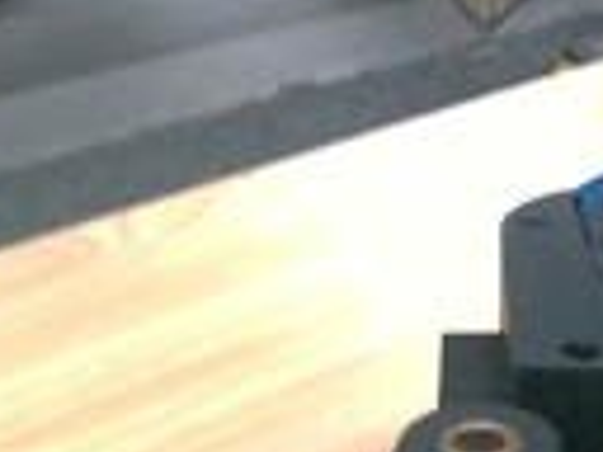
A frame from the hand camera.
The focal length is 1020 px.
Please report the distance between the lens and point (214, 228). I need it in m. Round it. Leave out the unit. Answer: 0.43
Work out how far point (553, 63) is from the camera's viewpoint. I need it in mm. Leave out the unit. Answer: 1632
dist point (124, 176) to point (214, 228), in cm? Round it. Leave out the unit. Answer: 104
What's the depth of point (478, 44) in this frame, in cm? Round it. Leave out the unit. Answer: 169
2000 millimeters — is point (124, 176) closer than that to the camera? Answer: Yes.
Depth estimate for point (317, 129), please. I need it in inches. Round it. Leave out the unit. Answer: 60
